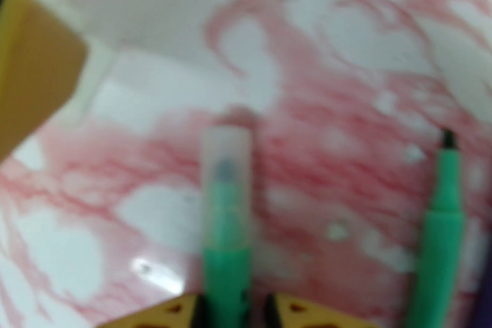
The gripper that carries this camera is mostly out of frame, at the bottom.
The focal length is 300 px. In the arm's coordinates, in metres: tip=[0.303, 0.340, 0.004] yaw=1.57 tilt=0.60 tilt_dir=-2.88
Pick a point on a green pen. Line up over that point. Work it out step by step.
Green pen: at (226, 267)
Spot straight below the gripper: (243, 310)
Error right in the image ≈ -0.004 m
Error up in the image ≈ 0.017 m
Image right, in the arm's axes = (cos(yaw), sin(yaw)) = (cos(1.57), sin(1.57)) = (0.001, 1.000)
Image up, in the arm's axes = (-sin(yaw), cos(yaw)) = (-1.000, 0.001)
Move = error right × image right + error up × image up = -0.004 × (0.001, 1.000) + 0.017 × (-1.000, 0.001) = (-0.017, -0.004) m
Target = tip + move = (0.303, 0.340) + (-0.017, -0.004) = (0.286, 0.336) m
Length of the move = √((-0.017)² + (-0.004)²) = 0.017 m
Lined up already (within 0.02 m)? 0.017 < 0.02, so yes
